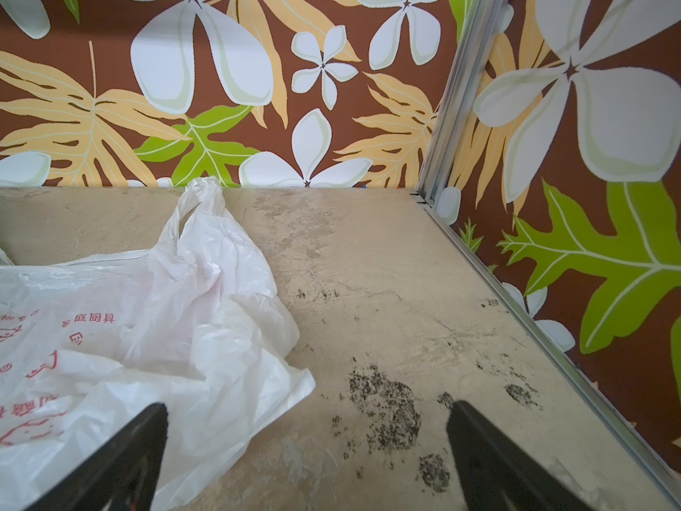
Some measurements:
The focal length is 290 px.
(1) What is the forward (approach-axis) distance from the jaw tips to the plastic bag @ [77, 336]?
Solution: Approx. 7.9 cm.
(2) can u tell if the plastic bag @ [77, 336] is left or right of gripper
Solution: Left.
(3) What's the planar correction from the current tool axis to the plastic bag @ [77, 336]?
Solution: 14.9 cm to the left / 3.8 cm down.
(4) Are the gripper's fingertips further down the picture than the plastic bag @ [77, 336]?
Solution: Yes.
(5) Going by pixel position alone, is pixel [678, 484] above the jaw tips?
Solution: No.
